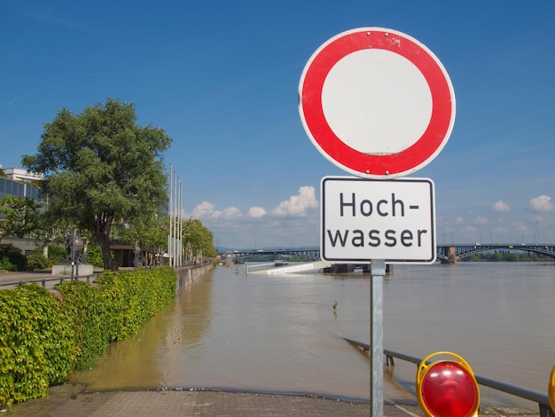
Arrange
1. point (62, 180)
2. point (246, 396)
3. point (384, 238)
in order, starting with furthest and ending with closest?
point (62, 180), point (246, 396), point (384, 238)

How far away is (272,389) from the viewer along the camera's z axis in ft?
31.6

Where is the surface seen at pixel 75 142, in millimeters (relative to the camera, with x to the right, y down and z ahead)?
(-14333, -4694, 36094)

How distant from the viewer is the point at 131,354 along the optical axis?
12.6 m

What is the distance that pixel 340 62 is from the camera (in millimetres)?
2592

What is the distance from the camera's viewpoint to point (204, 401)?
7.79 metres

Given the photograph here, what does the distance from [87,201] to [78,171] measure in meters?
2.22

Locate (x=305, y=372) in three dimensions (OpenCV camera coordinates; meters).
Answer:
(0.65, 3.78, 11.74)

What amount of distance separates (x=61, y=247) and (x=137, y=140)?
32.9m

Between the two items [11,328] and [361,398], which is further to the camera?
[361,398]

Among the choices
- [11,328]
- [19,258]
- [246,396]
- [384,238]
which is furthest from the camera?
[19,258]

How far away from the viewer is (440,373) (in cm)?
259

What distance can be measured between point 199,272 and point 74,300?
68095 millimetres

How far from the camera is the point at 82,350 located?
9570 mm

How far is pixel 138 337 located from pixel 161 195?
2282 cm

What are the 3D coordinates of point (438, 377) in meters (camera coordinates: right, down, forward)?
(0.82, 0.86, 2.58)

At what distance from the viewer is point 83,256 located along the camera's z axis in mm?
45281

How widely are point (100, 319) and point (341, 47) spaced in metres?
10.1

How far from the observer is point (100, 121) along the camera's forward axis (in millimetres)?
35750

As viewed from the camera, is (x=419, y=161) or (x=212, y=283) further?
(x=212, y=283)

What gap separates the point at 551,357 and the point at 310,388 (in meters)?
10.4

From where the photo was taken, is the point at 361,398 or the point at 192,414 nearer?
the point at 192,414

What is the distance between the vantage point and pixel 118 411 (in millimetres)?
7074
